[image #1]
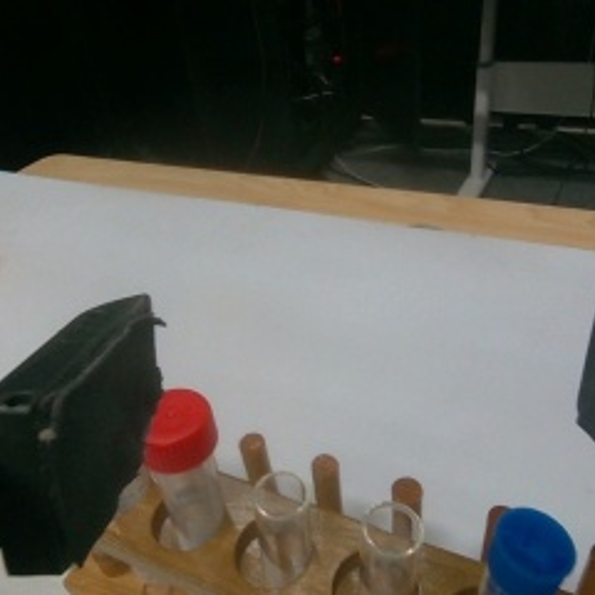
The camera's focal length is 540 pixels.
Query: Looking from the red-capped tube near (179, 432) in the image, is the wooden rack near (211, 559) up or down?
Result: down
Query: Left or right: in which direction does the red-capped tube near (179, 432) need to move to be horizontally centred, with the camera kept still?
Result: right
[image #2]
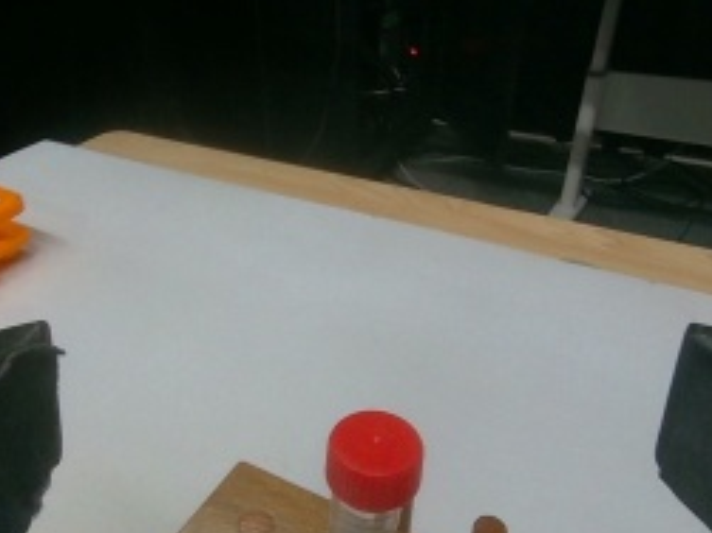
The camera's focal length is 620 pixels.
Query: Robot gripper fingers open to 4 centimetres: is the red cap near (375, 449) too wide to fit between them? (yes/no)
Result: no
